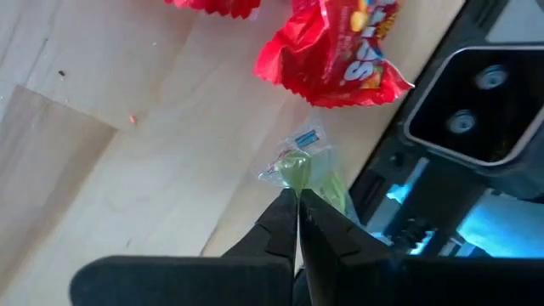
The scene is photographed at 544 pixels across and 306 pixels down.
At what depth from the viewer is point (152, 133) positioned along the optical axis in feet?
0.334

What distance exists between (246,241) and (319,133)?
2.73 inches

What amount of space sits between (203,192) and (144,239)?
0.031 metres

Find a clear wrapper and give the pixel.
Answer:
(299, 168)

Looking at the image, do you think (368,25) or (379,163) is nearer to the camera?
(368,25)

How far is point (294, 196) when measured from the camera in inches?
3.82

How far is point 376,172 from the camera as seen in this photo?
5.31 inches

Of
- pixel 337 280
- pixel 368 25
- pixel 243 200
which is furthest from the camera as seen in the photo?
pixel 243 200

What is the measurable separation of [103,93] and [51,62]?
0.054ft

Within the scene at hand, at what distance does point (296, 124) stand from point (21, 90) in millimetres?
95

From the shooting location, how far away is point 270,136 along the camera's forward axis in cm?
11.5

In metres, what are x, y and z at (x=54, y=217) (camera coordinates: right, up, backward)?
(-0.081, -0.023, -0.101)

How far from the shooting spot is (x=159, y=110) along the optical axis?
0.329 ft

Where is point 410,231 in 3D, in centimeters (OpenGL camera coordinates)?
(5.7, -3.2, -11.3)

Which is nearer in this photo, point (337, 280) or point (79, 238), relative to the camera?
point (337, 280)

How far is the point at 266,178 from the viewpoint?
120 mm

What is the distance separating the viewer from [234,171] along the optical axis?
0.379ft

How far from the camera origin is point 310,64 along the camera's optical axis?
9.4 centimetres
